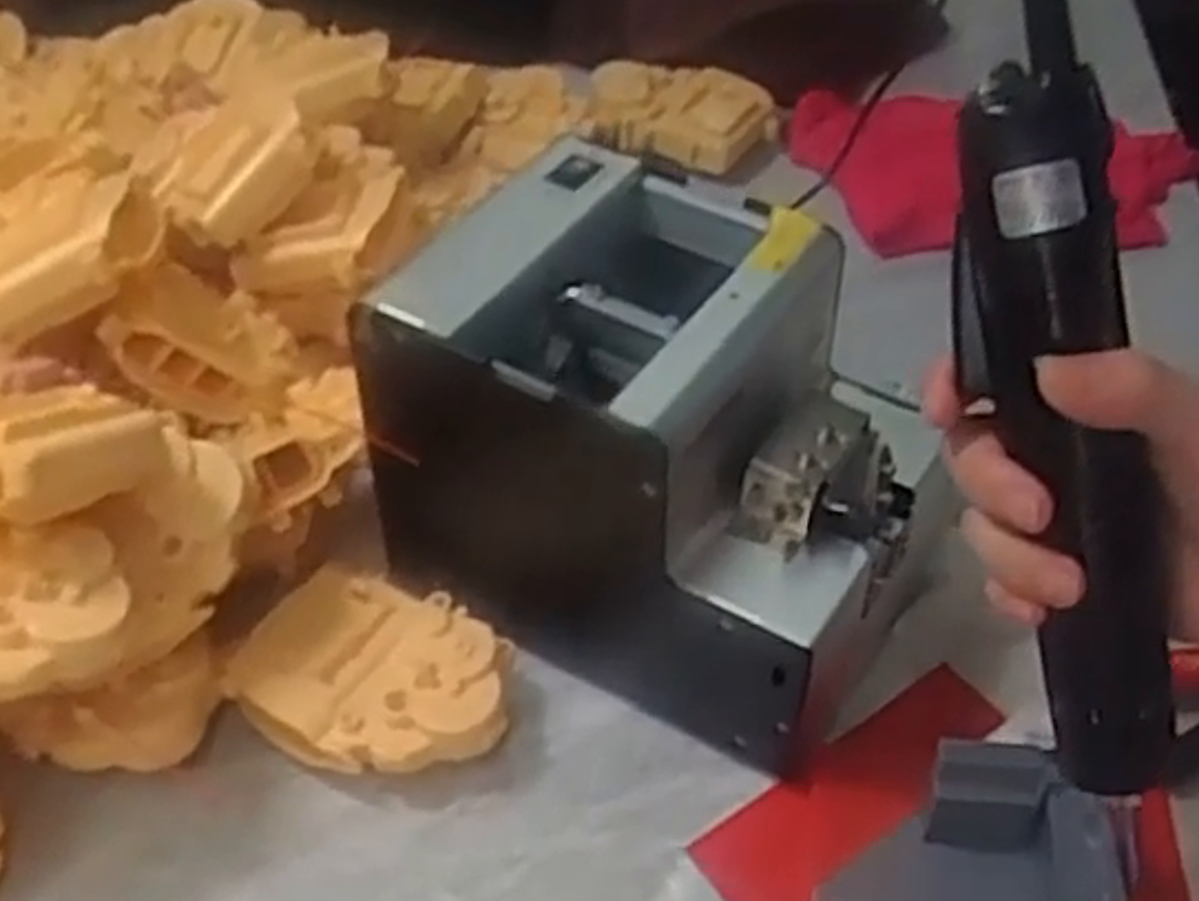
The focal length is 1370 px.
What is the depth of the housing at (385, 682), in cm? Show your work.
Edge pixels: (226, 667), (511, 667)
Real size ≈ 10.4 cm
Size in the image = 511 - 226 = 285 px
Depth = focal length * real size / size in the image = 1370 * 10.4 / 285 = 50.0 cm
